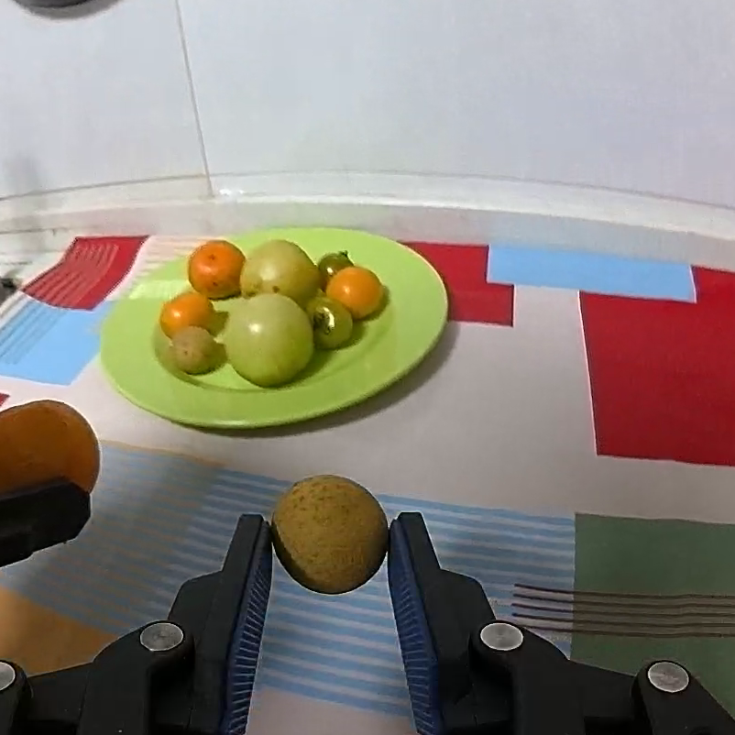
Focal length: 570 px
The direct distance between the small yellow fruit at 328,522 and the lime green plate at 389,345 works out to 21 cm.
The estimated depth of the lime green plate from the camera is 32 cm.
